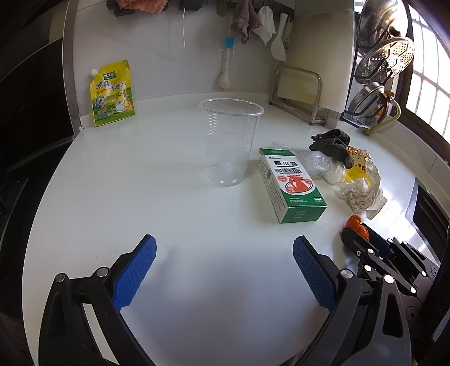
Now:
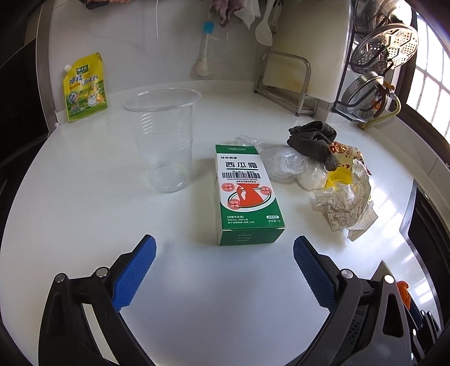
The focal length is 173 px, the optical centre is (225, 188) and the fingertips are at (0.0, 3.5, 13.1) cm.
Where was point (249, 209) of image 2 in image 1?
[301, 193]
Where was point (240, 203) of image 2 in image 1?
[294, 189]
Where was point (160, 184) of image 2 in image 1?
[217, 180]
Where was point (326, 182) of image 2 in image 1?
[345, 177]
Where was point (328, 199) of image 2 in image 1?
[349, 188]
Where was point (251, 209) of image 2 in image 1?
[302, 193]
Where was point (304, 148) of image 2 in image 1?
[328, 151]
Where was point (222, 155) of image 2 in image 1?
[269, 156]
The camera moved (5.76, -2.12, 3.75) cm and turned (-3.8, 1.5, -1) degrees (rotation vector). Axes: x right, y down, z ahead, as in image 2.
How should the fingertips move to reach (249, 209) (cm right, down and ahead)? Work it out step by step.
In image 1: (301, 193)
Lens distortion: too large to triangulate
Estimated depth: about 13.7 cm
Right of the camera = (x - centre x) * depth / focal length = (249 - 225) * 13.7 / 173 = 1.9 cm
Down from the camera = (y - centre y) * depth / focal length = (209 - 188) * 13.7 / 173 = 1.7 cm
Offset = (right, down, depth) - fingertips = (1.9, 1.7, 13.7) - (0.0, 3.5, 13.1) = (1.9, -1.8, 0.6) cm
Would the fingertips close on that exact spot? maybe
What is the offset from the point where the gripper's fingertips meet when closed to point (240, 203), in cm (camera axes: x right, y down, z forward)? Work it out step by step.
In image 1: (294, 189)
Lens distortion: too large to triangulate
Estimated depth: about 14.0 cm
Right of the camera = (x - centre x) * depth / focal length = (240 - 225) * 14.0 / 173 = 1.2 cm
Down from the camera = (y - centre y) * depth / focal length = (203 - 188) * 14.0 / 173 = 1.2 cm
Offset = (right, down, depth) - fingertips = (1.2, 1.2, 14.0) - (0.0, 3.5, 13.1) = (1.2, -2.3, 0.9) cm
Would the fingertips close on that exact spot? no
